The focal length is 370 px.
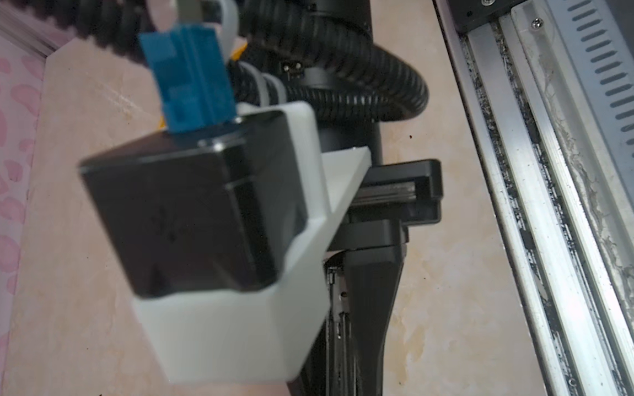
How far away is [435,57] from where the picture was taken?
1.289ft

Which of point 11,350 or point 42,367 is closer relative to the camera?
point 42,367

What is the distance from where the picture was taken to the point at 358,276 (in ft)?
0.435

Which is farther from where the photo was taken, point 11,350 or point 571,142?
point 11,350

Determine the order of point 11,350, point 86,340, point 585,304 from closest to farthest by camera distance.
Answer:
point 585,304
point 86,340
point 11,350

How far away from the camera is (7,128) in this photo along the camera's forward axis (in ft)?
2.393

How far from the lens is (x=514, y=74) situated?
0.347 meters

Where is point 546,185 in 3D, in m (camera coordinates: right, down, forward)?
(0.191, -0.008, 0.300)

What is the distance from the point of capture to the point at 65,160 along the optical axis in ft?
2.170

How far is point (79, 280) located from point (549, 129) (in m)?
0.608

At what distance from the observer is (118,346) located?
46.5 cm

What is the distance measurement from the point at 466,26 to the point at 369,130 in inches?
11.34

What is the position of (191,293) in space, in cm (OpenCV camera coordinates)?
(-2.1, 1.5, 6.1)

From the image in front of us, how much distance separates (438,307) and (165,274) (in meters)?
0.287

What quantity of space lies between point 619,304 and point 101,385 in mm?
552

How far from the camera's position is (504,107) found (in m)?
0.340

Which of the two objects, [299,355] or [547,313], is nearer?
[299,355]

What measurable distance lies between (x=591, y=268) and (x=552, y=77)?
0.160 metres

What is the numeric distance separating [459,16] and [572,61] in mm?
115

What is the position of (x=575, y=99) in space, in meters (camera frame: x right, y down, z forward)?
(0.219, -0.076, 0.311)

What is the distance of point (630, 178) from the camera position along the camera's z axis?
0.272 metres

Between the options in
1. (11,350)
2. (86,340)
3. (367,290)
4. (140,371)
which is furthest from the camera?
(11,350)

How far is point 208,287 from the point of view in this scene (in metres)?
0.060
